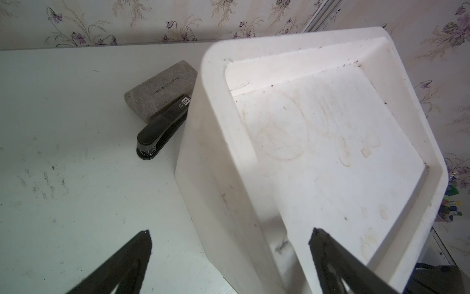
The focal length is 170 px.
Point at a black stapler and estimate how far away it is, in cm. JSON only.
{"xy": [162, 127], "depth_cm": 29.9}
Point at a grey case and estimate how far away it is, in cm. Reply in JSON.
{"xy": [160, 90], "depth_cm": 34.2}
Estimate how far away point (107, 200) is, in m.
0.279
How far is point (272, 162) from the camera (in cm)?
12.8
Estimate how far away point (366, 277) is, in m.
0.062
